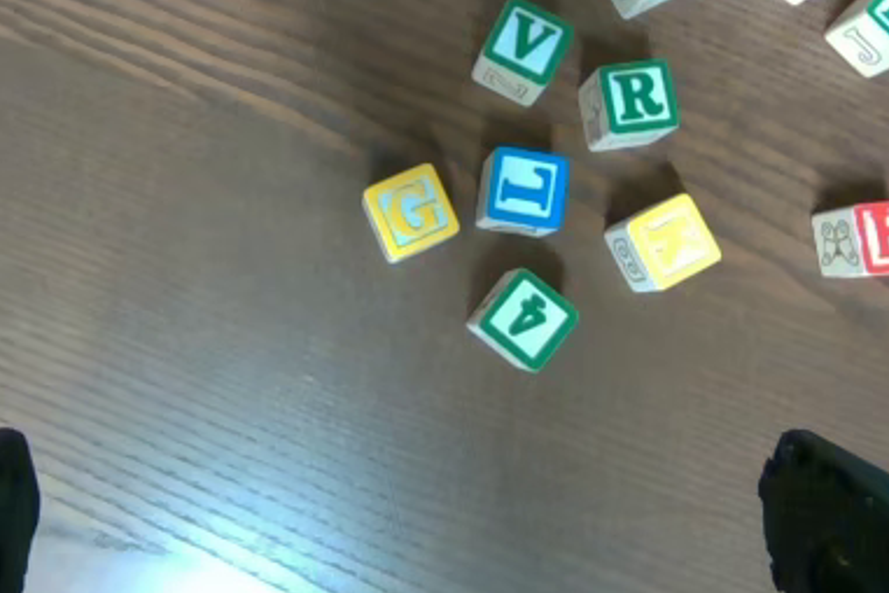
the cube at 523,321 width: 3.3 cm.
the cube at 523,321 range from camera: 29.5 cm.
